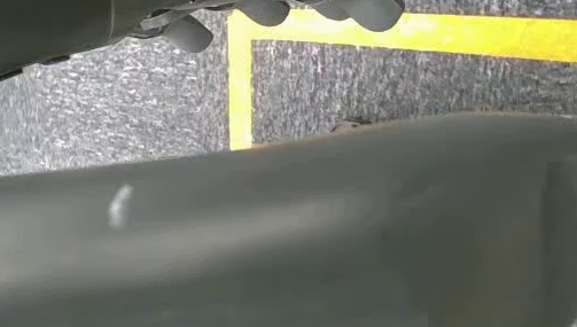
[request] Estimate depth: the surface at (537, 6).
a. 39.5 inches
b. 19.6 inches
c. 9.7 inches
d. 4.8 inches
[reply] b
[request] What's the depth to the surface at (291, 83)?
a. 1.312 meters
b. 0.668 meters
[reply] b
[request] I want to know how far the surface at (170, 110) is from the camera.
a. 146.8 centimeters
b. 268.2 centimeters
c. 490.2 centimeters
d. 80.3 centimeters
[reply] d
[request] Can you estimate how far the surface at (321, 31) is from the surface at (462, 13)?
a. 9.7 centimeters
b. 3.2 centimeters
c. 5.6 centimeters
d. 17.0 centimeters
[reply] d
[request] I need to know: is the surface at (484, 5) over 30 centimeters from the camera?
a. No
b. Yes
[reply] b
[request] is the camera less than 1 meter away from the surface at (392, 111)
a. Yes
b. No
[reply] a
